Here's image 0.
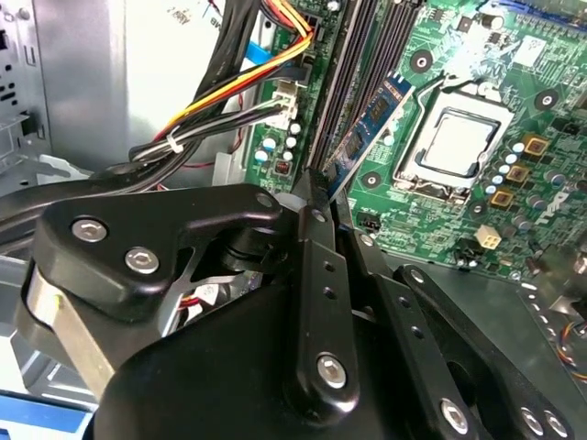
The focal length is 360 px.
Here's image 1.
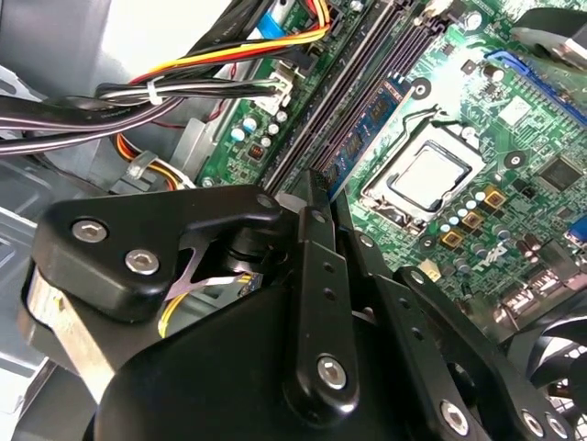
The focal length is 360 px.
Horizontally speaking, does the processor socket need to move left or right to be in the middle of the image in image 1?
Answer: Left
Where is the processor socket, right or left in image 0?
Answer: Right
